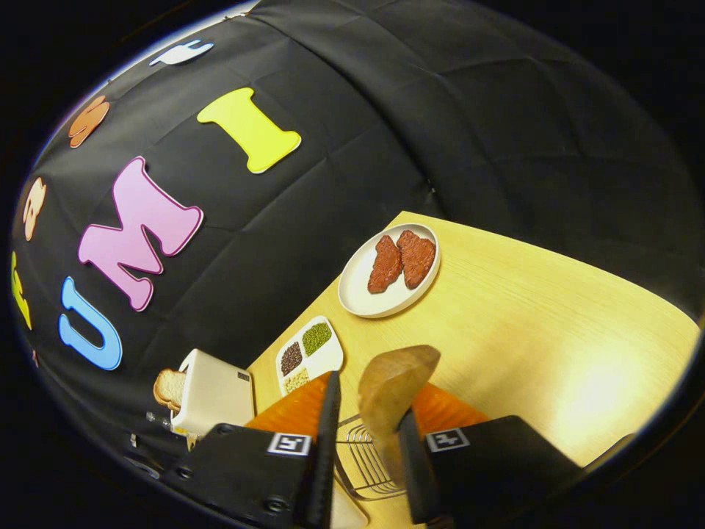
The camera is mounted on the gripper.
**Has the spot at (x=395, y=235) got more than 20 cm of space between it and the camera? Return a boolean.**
true

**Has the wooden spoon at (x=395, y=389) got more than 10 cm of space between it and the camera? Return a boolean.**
false

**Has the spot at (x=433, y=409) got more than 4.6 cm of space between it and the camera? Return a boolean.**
true

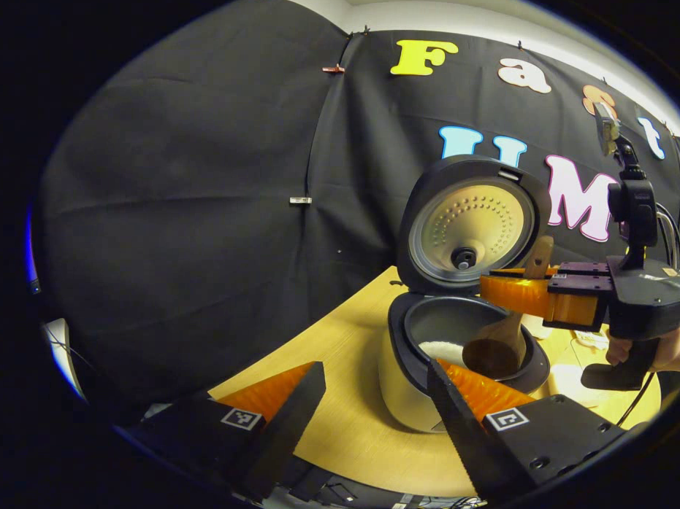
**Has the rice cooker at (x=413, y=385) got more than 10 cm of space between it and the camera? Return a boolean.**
true

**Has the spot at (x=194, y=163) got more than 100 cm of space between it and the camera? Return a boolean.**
false

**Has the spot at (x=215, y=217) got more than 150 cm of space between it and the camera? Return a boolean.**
false

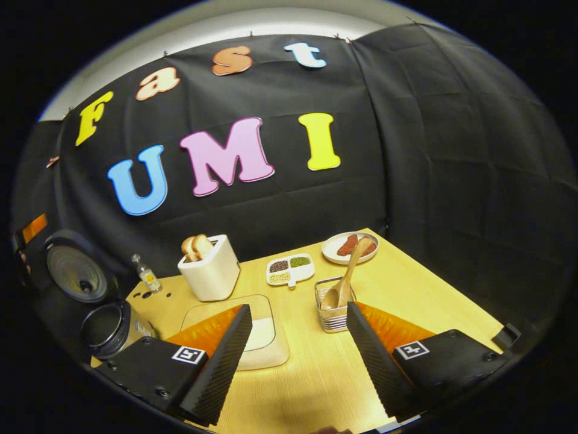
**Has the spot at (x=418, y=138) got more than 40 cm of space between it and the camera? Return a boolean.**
true

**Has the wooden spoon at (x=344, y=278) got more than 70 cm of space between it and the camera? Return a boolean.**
false

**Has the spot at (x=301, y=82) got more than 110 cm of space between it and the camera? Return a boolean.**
false

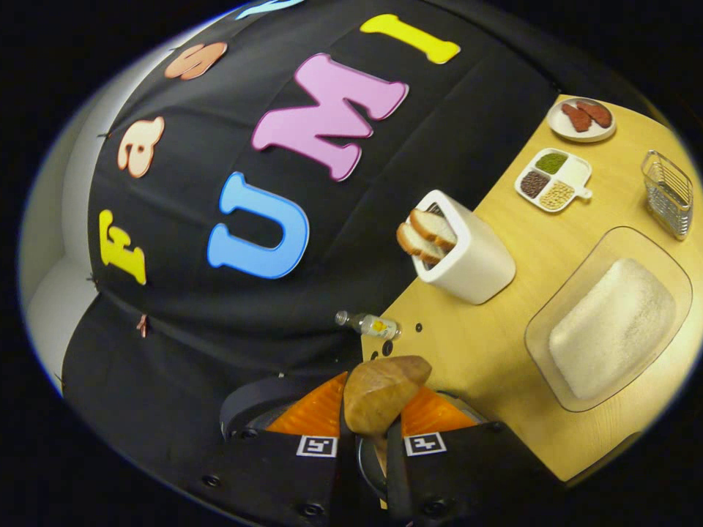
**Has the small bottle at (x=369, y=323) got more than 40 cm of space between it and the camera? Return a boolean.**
true

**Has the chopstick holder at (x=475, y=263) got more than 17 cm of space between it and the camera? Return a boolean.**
true

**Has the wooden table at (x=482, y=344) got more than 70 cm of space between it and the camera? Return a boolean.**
false

